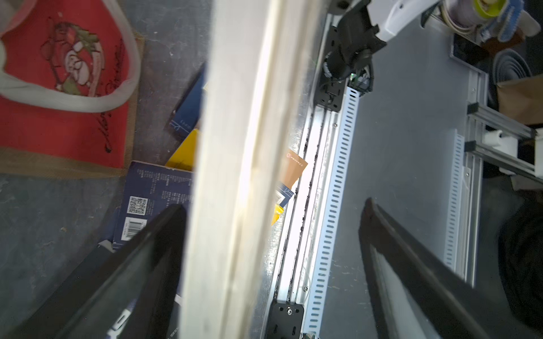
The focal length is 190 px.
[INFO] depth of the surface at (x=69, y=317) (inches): 1.8
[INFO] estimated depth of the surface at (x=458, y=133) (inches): 21.9
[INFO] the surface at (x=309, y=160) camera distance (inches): 17.4
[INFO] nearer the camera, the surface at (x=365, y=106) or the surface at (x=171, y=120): surface at (x=171, y=120)
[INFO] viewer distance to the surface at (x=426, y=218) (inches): 19.5
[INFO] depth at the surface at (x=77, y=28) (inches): 8.7
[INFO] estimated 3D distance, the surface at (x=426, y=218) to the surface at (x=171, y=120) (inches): 25.5
